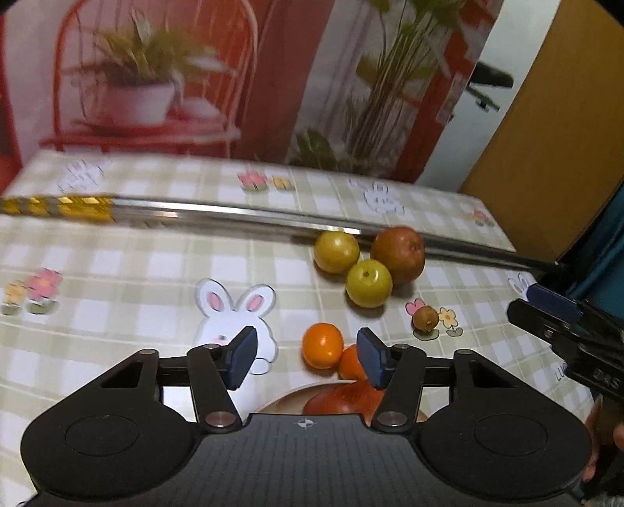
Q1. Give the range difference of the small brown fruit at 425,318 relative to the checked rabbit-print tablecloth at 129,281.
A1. 44 millimetres

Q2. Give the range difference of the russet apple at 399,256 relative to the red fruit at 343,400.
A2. 114 millimetres

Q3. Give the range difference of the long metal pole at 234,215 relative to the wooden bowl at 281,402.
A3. 102 millimetres

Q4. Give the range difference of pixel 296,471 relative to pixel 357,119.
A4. -506 millimetres

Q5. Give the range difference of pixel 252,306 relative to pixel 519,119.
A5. -182 millimetres

